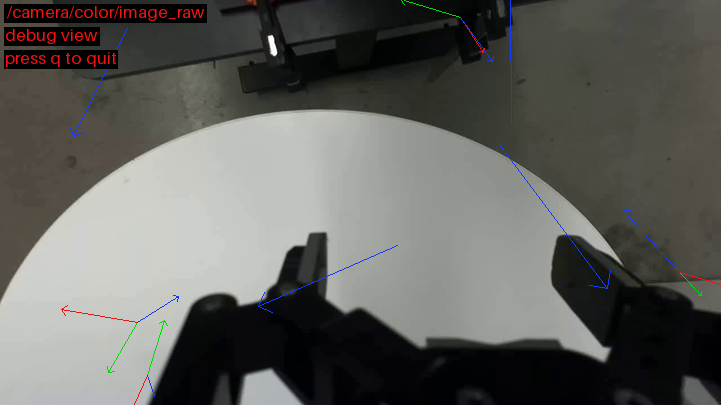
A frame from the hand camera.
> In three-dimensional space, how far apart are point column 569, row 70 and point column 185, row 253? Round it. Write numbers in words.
one hundred fourteen centimetres
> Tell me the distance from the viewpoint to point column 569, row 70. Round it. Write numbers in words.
one hundred twelve centimetres
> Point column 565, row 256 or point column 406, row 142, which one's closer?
point column 565, row 256
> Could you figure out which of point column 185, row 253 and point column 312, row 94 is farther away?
point column 312, row 94
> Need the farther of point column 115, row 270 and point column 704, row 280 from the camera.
point column 704, row 280
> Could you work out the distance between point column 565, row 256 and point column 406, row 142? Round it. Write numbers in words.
twenty centimetres
